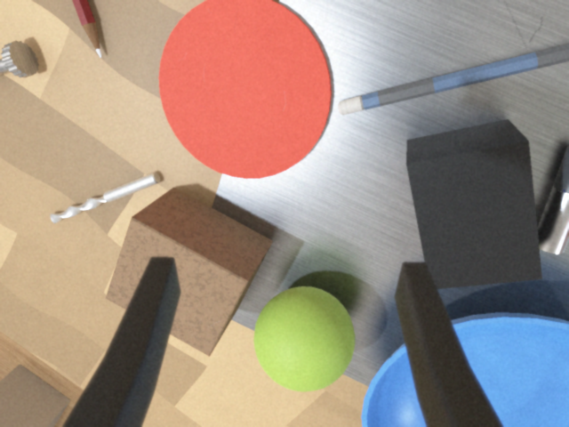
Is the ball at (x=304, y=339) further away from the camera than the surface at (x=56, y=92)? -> no
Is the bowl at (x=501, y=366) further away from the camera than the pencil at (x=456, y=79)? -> yes
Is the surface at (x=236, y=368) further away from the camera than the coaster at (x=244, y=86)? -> yes
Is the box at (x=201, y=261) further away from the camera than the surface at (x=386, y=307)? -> no
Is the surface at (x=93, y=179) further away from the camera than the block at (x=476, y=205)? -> yes
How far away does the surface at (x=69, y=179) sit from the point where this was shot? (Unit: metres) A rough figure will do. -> That's 0.29m.
